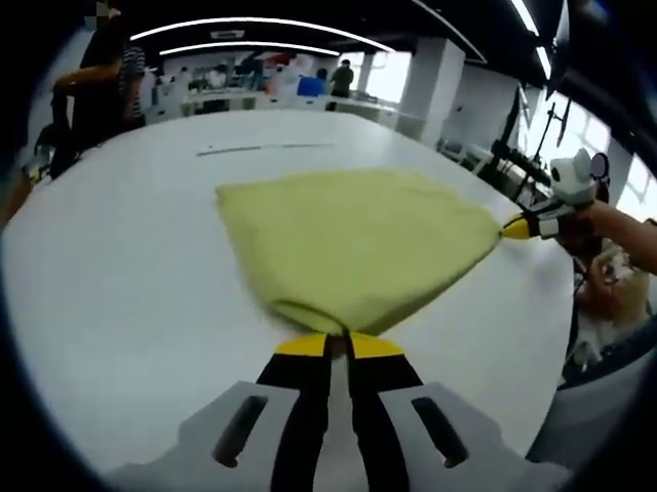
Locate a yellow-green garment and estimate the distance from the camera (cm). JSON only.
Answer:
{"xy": [354, 241], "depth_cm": 19.6}

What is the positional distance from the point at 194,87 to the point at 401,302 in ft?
18.940

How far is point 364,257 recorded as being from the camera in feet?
0.589

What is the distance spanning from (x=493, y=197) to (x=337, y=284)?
52.4 cm

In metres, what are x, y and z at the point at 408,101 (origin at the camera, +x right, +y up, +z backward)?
(1.479, 2.936, -3.756)

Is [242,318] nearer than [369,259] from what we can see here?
Yes

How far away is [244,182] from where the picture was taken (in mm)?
260

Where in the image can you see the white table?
[123,276]

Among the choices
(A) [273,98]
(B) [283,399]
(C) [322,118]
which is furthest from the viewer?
(A) [273,98]

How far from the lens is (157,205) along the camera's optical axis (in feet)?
0.646

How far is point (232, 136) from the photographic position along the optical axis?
426 mm

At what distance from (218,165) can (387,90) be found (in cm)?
570.2

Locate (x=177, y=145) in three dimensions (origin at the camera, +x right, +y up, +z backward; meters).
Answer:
(-0.373, 0.223, -0.368)

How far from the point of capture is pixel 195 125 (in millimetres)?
522

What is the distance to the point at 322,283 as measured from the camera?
0.490ft

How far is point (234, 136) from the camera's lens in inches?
16.92

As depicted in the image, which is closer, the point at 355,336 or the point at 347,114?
the point at 355,336

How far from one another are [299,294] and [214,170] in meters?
0.260

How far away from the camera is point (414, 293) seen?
16.2cm
